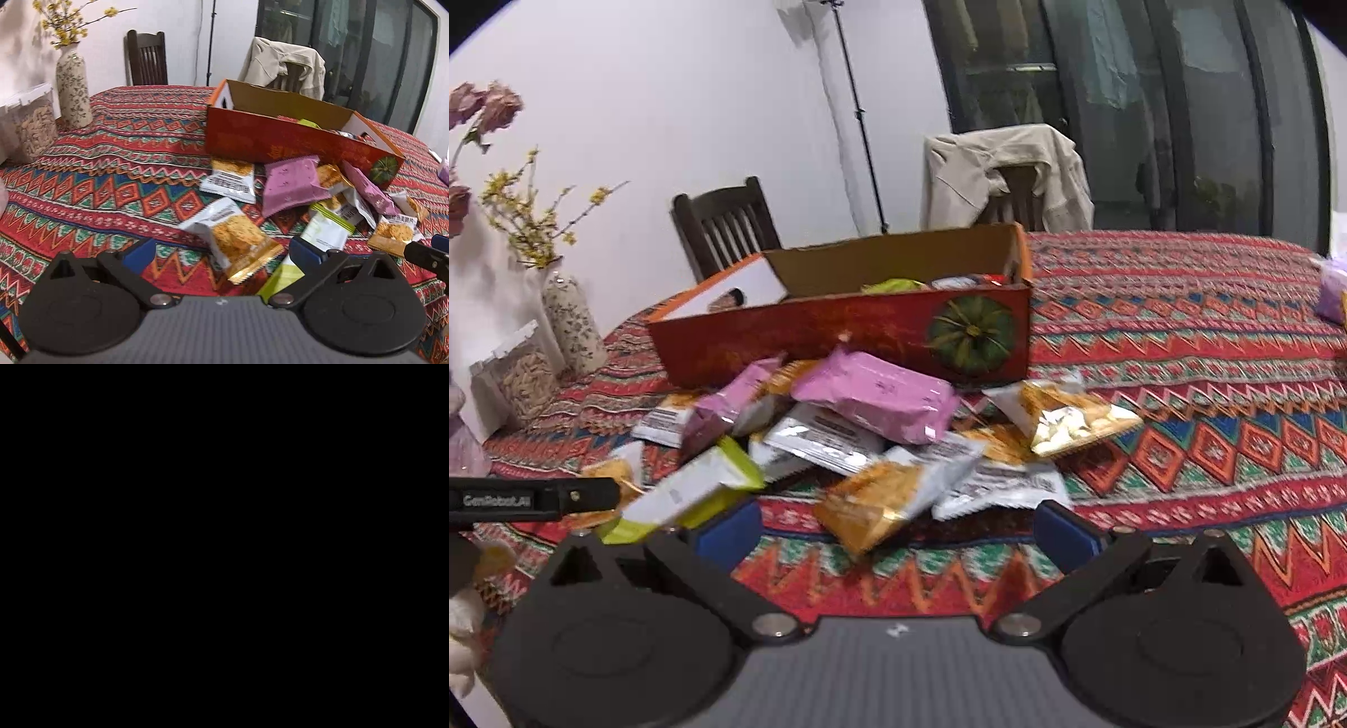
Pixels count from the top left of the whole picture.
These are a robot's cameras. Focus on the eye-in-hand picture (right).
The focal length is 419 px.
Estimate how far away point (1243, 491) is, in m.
0.153
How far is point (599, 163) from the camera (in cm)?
58.9
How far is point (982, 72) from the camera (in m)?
1.587
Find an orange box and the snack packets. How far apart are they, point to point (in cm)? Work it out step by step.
Orange box: at (840, 336), depth ≈ 28.5 cm
Snack packets: at (875, 425), depth ≈ 22.7 cm
Gap in the image plane ≈ 6.5 cm
Depth gap = 28.5 − 22.7 = 5.8 cm
Straight-line distance = √(gap in the image plane² + depth gap²) = √(6.5² + 5.8²) = 8.7 cm
